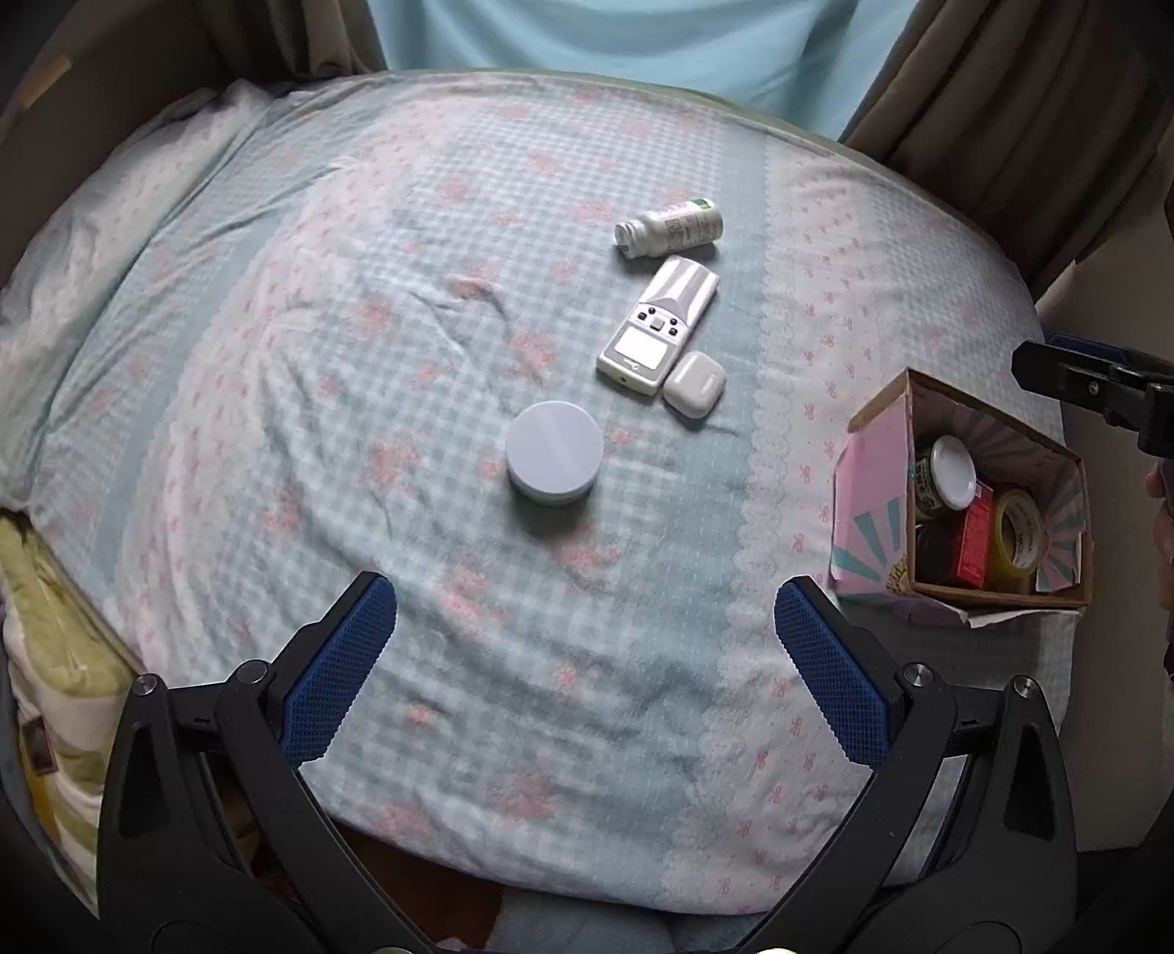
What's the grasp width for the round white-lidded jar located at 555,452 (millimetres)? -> I'd say 68 millimetres.
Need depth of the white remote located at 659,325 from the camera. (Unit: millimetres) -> Close to 383 millimetres.
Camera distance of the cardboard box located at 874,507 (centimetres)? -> 29.5 centimetres or so.
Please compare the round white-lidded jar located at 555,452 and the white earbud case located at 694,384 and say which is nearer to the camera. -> The round white-lidded jar.
